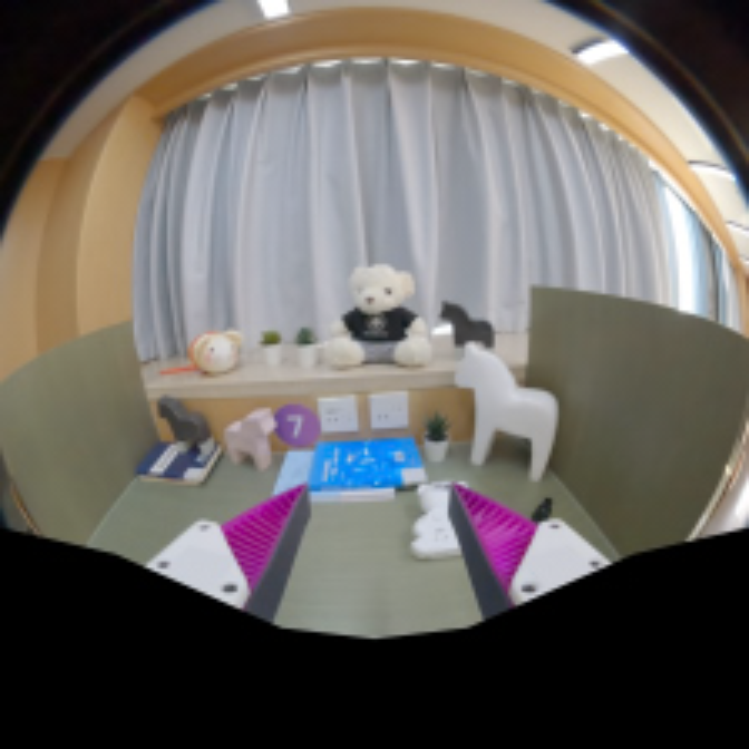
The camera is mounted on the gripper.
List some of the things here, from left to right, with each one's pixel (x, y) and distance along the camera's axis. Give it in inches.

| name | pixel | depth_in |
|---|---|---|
| dark blue book | [175, 463] | 22.9 |
| small black object | [185, 426] | 23.2 |
| white bear-shaped object | [215, 352] | 26.5 |
| pink elephant figurine | [245, 439] | 23.7 |
| gray curtain | [262, 198] | 36.1 |
| small potted plant | [272, 342] | 29.7 |
| purple round sign | [299, 426] | 26.4 |
| small potted plant | [305, 339] | 28.0 |
| blue book | [376, 466] | 23.4 |
| white plush toy | [379, 329] | 27.1 |
| white plush toy | [433, 533] | 15.5 |
| small potted plant | [436, 429] | 24.6 |
| small black object | [466, 329] | 27.2 |
| white horse figurine | [499, 402] | 21.2 |
| small black object | [540, 513] | 15.1 |

